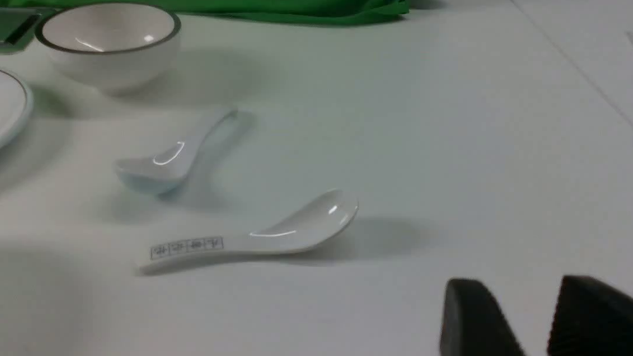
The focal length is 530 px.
I want to know how far the point at (385, 103) is from the camera. Report lengths in cm. A rough figure will do.
47
I want to know how far the point at (64, 259) is from the camera. Report lengths in cm. A rough figure will do.
30
I want to know how far the point at (261, 140) is from the camera. Report lengths in cm. A rough figure will do.
41
I want to know how far the point at (58, 322) is from the camera. Report lengths in cm. A rough figure will do.
27
I want to know how far the point at (541, 314) is from the camera. Report lengths in cm. A rough figure will do.
29
I want to know how far the point at (147, 123) is from the camera. Report lengths in cm. A rough figure will do.
42
